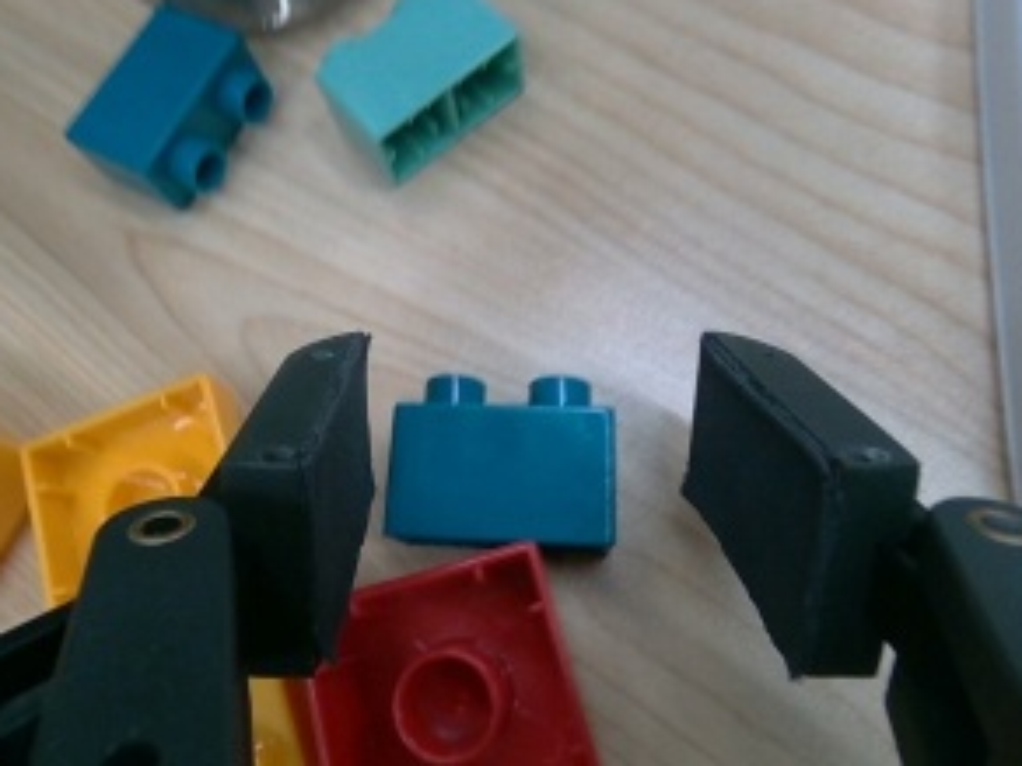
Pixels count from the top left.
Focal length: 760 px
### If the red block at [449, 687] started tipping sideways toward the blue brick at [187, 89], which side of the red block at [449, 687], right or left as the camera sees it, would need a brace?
left

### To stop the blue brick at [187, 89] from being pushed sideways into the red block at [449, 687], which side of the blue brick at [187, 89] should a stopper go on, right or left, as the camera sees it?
right

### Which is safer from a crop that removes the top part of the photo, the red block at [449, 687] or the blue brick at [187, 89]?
the red block

